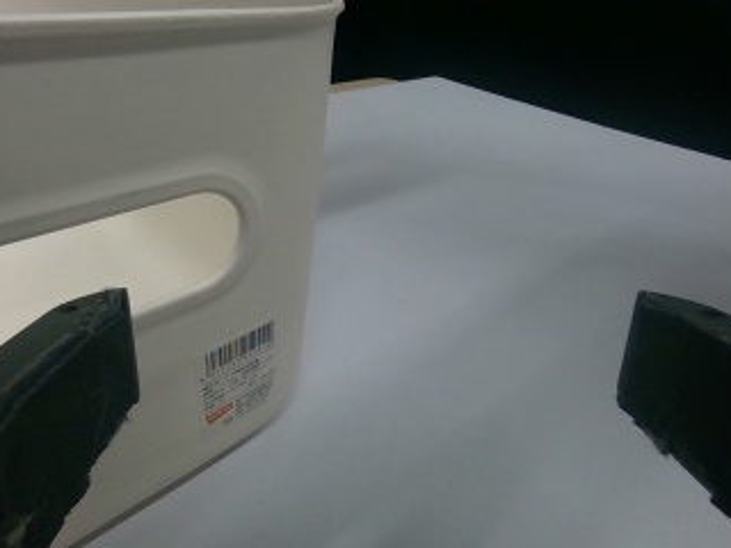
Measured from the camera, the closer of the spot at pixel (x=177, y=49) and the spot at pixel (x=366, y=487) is the spot at pixel (x=177, y=49).
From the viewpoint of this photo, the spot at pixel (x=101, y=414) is 3 inches away.
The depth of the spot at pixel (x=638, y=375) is 3 inches.
